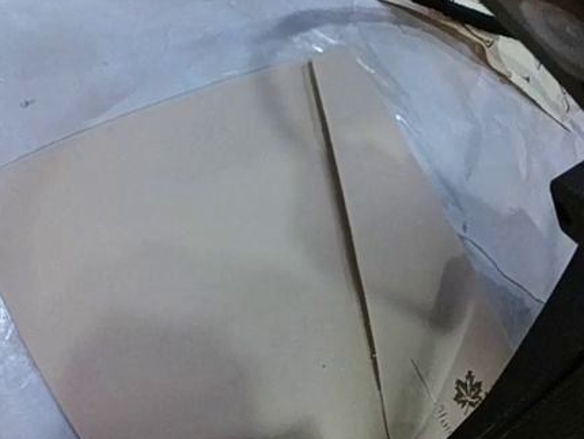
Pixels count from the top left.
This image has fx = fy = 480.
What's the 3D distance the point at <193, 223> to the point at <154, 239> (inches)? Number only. 0.4
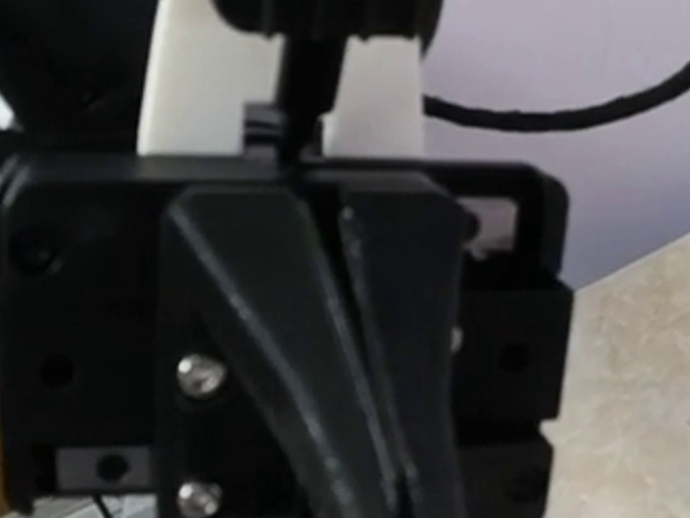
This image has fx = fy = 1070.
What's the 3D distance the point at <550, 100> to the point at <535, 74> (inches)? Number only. 0.8
